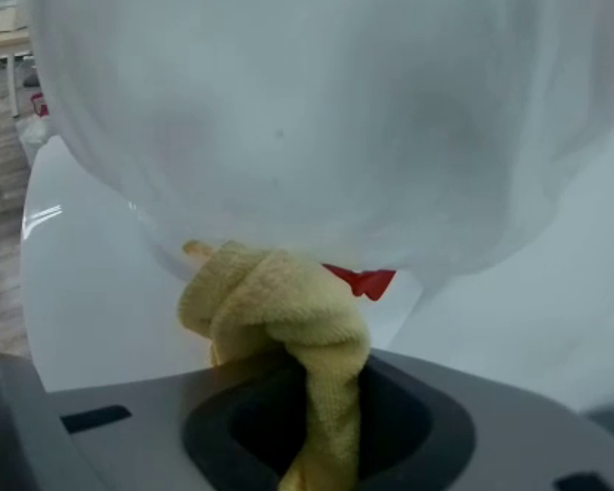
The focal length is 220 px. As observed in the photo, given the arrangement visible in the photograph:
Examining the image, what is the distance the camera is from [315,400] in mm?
84

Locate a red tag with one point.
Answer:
(363,282)

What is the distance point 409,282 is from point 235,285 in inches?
6.74

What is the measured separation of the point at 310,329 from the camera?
8.3 cm

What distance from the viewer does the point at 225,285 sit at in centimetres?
9.1

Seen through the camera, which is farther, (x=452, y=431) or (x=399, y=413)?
(x=399, y=413)

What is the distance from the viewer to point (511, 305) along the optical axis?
160 millimetres

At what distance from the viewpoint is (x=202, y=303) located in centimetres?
9.4

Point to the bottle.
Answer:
(301, 59)

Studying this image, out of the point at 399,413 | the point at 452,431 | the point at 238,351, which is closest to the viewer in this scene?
the point at 452,431

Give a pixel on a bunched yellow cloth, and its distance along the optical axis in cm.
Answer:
(279,310), 8.2 cm

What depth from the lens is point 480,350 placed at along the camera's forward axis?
0.620 ft

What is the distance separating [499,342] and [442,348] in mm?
66

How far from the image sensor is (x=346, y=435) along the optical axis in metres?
0.082

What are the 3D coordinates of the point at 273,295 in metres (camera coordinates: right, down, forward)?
(-0.013, 0.019, 0.084)

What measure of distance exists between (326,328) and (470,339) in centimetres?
21.3

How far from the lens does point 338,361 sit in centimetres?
8.3

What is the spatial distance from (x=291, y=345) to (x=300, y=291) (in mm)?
25

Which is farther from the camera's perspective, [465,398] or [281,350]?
[281,350]

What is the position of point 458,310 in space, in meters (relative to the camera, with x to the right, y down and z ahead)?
(0.156, 0.069, 0.198)
